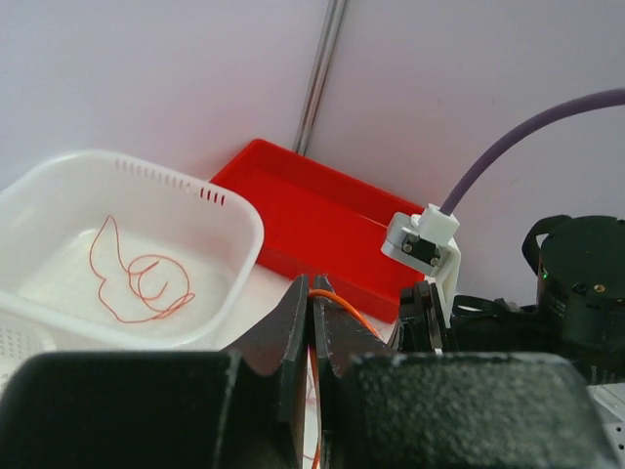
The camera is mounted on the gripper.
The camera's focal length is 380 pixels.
Farther one, the spot at (x=296, y=322) or the spot at (x=195, y=37)?

the spot at (x=195, y=37)

Which sits in front relative to the camera, the spot at (x=193, y=204) or the spot at (x=397, y=38)?

the spot at (x=193, y=204)

Give me the range from the camera to the spot at (x=577, y=186).

638 millimeters

Is the separation between the spot at (x=464, y=23) and the camera under 500 millimeters?

no

Need depth of the spot at (x=105, y=123) from the camera.

592 millimeters

Report the point-to-point distance between the spot at (x=464, y=23) and the spot at (x=105, y=123).

618 millimeters

